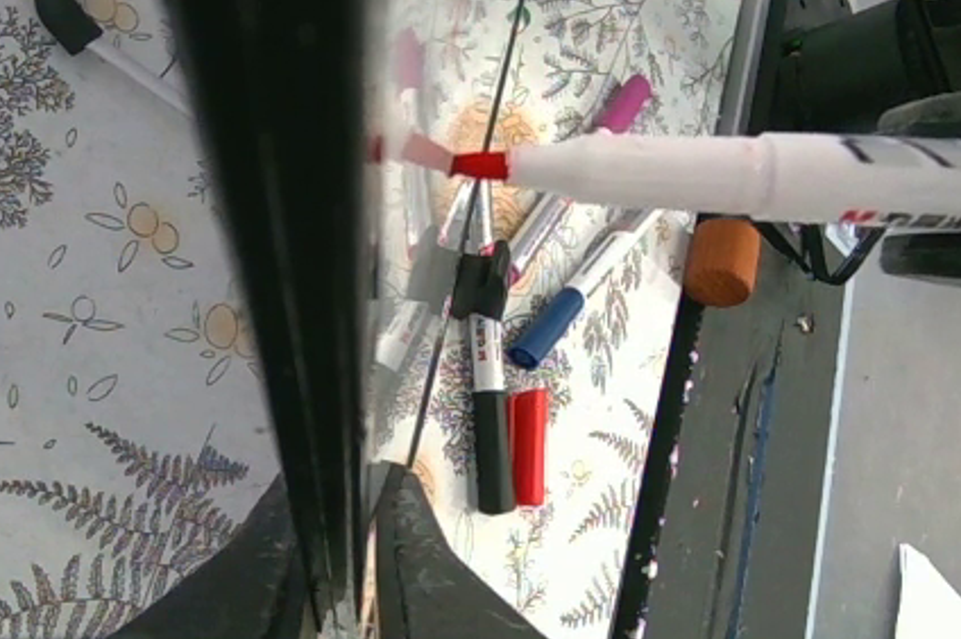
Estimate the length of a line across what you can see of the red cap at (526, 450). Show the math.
Real size ≈ 4.0 cm
Edges: (524, 506), (529, 391)
Apparent size = √((529 − 524)² + (506 − 391)²) = 115 px
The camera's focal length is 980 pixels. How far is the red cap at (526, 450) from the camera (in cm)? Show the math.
Distance = focal length × real size / apparent size = 980 × 4.0 / 115 = 34.1 cm
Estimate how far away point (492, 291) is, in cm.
33.7
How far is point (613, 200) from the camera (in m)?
0.111
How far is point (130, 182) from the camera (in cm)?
26.5
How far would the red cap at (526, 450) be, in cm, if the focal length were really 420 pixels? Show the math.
Distance = focal length × real size / apparent size = 420 × 4.0 / 115 = 14.6 cm
